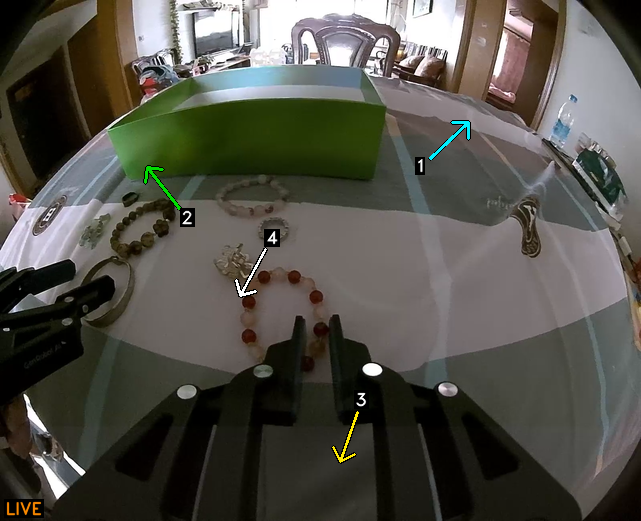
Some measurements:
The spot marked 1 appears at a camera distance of 36.5 centimetres.
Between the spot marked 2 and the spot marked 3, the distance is 29.7 centimetres.
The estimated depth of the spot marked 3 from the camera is 8.7 centimetres.
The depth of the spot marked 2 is 20.4 centimetres.
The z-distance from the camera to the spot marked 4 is 14.2 centimetres.
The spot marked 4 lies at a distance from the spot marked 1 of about 50.7 centimetres.
